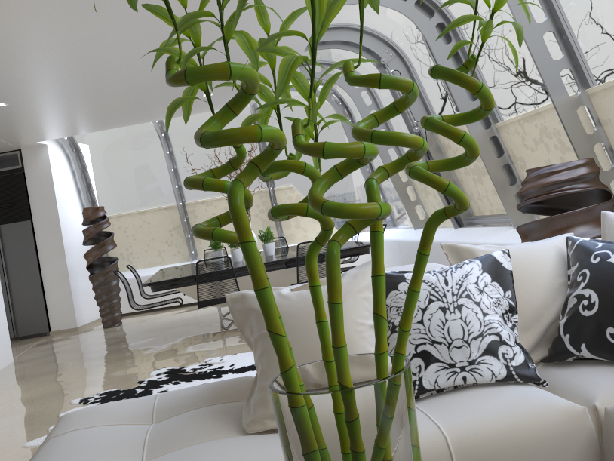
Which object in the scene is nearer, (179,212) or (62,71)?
(62,71)

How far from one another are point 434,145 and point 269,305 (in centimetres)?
713

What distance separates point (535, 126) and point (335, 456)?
527 cm

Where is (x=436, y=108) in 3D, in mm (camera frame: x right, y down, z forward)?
(1475, -1393, 7552)

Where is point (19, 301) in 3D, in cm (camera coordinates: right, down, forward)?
(-441, 109, 1045)

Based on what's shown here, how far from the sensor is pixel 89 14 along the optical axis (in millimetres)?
4966

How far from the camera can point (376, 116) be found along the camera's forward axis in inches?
40.3

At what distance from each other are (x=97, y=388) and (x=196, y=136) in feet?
17.9

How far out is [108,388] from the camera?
227 inches

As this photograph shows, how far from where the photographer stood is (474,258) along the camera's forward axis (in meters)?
2.59

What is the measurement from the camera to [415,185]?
30.3 ft

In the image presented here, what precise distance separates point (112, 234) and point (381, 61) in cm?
506

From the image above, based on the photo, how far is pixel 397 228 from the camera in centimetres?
1049

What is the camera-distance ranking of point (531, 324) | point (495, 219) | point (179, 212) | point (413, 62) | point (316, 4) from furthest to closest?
point (179, 212), point (413, 62), point (495, 219), point (531, 324), point (316, 4)

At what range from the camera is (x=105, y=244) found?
1003cm

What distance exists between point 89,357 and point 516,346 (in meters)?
6.26

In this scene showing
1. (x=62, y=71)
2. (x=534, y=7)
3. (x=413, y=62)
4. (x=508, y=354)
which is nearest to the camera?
(x=508, y=354)

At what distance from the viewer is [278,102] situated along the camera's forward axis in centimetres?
109

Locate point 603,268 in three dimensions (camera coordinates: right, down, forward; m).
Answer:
(1.05, 0.13, 2.35)

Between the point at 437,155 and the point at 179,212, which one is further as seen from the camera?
the point at 179,212

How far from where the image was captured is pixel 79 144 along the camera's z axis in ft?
36.5

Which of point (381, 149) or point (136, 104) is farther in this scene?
point (381, 149)

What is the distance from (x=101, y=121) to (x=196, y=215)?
108 inches
